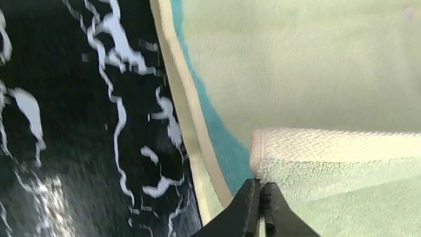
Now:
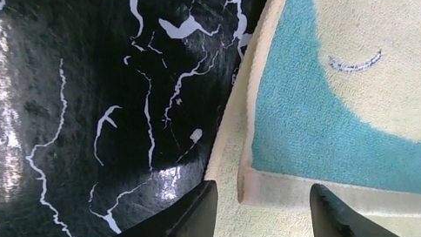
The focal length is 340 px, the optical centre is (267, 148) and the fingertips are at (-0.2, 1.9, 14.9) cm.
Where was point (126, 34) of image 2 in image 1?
[125, 207]
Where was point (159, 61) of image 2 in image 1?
[152, 214]
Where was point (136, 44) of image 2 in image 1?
[134, 209]
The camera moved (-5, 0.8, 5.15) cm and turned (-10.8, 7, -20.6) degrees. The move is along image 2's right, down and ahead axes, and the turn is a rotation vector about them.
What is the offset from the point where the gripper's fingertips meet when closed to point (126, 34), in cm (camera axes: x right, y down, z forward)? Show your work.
Match in image 1: (125, 207)
Lens distortion: small
Corrected for the turn = (125, 207) rotated by (10.8, -7, 20.6) degrees = (73, 81)
Parallax in x = 73 - 126 = -53 px
Pixels from centre = 73 - 267 = -194 px
Depth = (focal length × move right - pixels from centre × move ahead) / parallax = (340 × (-5) - (-194) × 5.15) / (-53) = (-1700 - (-999.1)) / (-53) = -700.9 / (-53) = 13.2 cm
Right of the camera = (x - centre x) × depth / focal length = (126 - 267) × 13.2 / 340 = -5.5 cm
Down from the camera = (y - centre y) × depth / focal length = (34 - 148) × 13.2 / 340 = -4.4 cm
Offset = (right, down, depth) - fingertips = (-5.5, -4.4, 13.2) - (-0.2, 1.9, 14.9) = (-5.3, -6.3, -1.7) cm
Would closing now pinch that exact spot? no
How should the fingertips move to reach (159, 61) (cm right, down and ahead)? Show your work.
Match in image 1: (152, 214)
Lens distortion: small
Corrected for the turn = (152, 214) rotated by (10.8, -7, 20.6) degrees = (100, 98)
Parallax in x = 100 - 159 = -59 px
Pixels from centre = 100 - 267 = -167 px
Depth = (focal length × move right - pixels from centre × move ahead) / parallax = (340 × (-5) - (-167) × 5.15) / (-59) = (-1700 - (-860.05)) / (-59) = -839.95 / (-59) = 14.2 cm
Right of the camera = (x - centre x) × depth / focal length = (159 - 267) × 14.2 / 340 = -4.5 cm
Down from the camera = (y - centre y) × depth / focal length = (61 - 148) × 14.2 / 340 = -3.6 cm
Offset = (right, down, depth) - fingertips = (-4.5, -3.6, 14.2) - (-0.2, 1.9, 14.9) = (-4.3, -5.5, -0.7) cm
Would closing now pinch that exact spot? no
